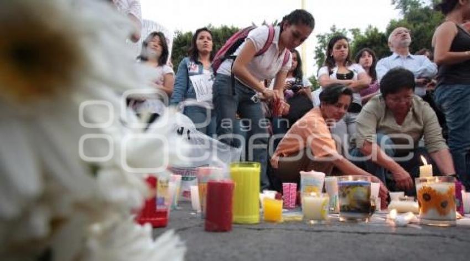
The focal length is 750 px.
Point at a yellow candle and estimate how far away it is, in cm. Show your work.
Location: (246, 192)
Opposite edges: (245, 162), (246, 223)
Size in pixels = √((246 − 245)² + (223 − 162)²) = 61 px
Real size ≈ 13.2 cm
Distance = focal length × real size ÷ size in pixels = 750 × 13.2 ÷ 61 = 162.3 cm
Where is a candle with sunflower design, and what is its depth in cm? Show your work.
Location: (437, 200)
Opposite edges: (432, 177), (441, 225)
Size in pixels = √((441 − 432)² + (225 − 177)²) = 49 px
Real size ≈ 10.5 cm
Distance = focal length × real size ÷ size in pixels = 750 × 10.5 ÷ 49 = 160.7 cm
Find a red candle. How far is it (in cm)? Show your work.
Location: (219, 205)
Opposite edges: (217, 230), (220, 180)
Size in pixels = √((220 − 217)² + (230 − 180)²) = 50 px
Real size ≈ 10.0 cm
Distance = focal length × real size ÷ size in pixels = 750 × 10.0 ÷ 50 = 150.0 cm
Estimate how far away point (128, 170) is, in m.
0.82
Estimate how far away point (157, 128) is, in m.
0.84
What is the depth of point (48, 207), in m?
0.79
